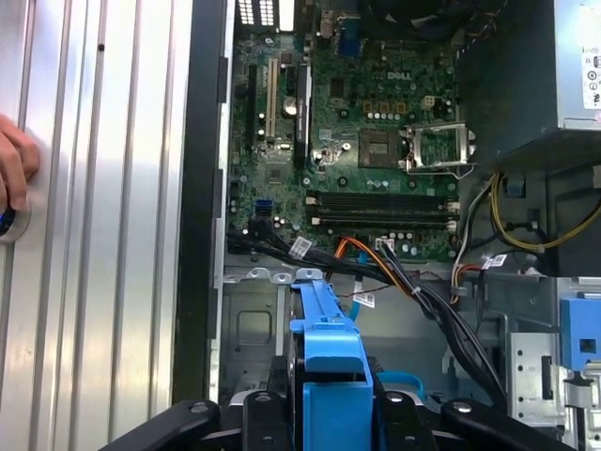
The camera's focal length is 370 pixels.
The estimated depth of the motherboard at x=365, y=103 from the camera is 400 millimeters.
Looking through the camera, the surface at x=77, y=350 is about 389 millimeters away.
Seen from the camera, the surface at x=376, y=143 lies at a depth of 403 millimeters.
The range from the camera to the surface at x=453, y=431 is 111 millimeters.
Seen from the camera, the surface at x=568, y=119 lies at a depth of 264 millimeters.
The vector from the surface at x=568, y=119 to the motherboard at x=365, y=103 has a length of 191 millimeters.
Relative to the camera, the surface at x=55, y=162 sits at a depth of 407 millimeters.
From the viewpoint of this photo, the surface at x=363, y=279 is 350 millimeters away.
